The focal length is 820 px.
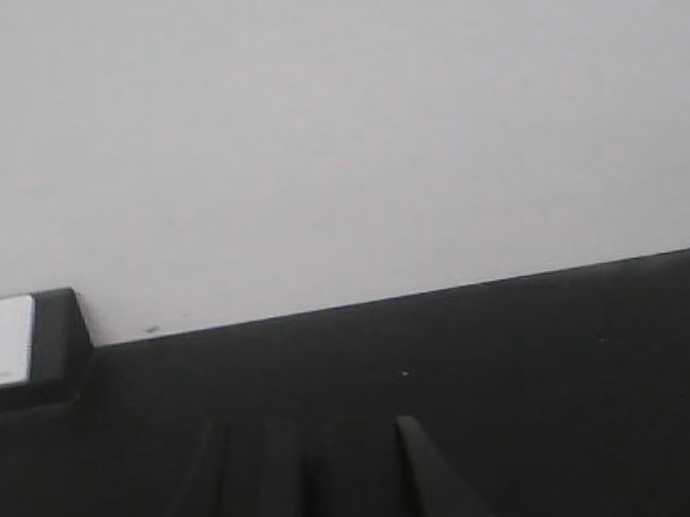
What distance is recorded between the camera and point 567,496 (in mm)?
498

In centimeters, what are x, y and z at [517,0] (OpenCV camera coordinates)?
(13.3, -20.0, 64.4)

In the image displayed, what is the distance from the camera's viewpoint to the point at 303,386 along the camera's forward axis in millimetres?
640

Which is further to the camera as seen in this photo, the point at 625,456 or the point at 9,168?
the point at 9,168

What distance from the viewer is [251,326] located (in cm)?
73.6

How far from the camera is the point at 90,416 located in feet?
2.102

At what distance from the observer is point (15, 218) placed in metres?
0.683

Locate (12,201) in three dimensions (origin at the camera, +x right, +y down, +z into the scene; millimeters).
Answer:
(-279, -47, 677)

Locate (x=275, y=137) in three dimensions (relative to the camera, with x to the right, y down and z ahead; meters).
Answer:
(-0.058, -0.100, 0.674)

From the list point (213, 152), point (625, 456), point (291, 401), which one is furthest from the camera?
point (213, 152)

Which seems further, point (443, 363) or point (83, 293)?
point (83, 293)

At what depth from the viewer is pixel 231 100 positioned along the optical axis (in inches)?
25.93

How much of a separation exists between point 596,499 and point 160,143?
421mm

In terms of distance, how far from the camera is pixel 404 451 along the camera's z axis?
108mm

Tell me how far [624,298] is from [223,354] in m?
0.339

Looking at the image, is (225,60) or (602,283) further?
(602,283)

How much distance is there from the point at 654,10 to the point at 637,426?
0.326m

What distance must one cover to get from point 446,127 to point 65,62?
0.309 meters

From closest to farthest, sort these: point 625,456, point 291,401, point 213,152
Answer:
point 625,456
point 291,401
point 213,152

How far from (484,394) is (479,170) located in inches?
7.91

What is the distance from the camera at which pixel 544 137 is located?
690mm

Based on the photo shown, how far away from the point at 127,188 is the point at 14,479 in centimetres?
24.6

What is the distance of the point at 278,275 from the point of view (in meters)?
0.725
